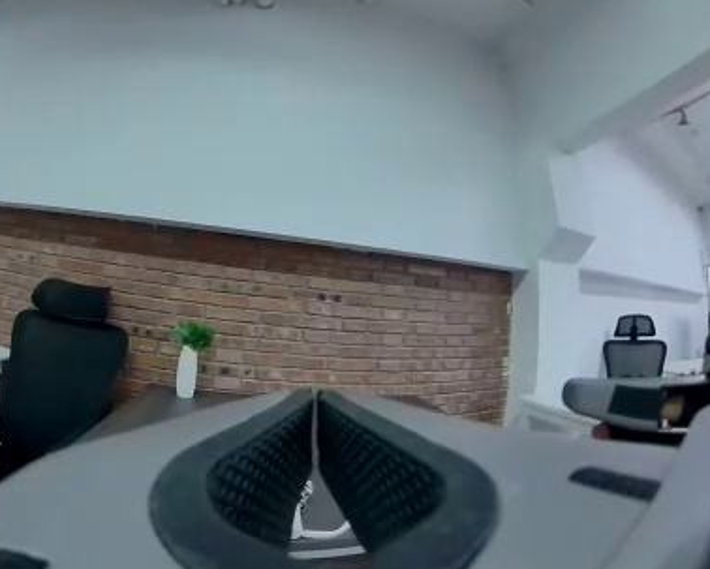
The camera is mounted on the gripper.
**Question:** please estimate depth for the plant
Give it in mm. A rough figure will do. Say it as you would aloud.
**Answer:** nine hundred forty-three millimetres

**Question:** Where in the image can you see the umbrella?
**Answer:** not in the image

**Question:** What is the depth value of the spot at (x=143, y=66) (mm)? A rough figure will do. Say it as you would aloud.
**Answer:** nine hundred ten millimetres

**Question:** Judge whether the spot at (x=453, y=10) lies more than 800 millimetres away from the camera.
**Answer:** yes

